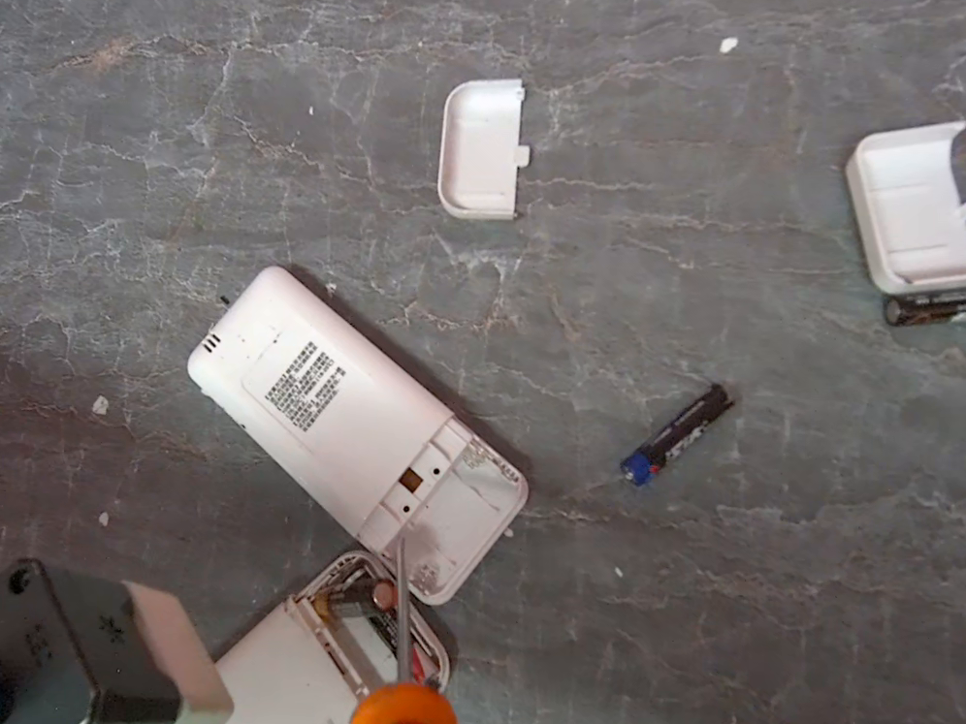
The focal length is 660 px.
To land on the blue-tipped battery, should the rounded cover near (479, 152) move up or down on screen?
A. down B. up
A
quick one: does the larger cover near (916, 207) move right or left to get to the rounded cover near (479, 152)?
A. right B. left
B
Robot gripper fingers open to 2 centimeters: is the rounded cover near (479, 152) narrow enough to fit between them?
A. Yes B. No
B
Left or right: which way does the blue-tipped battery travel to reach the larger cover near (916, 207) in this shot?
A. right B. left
A
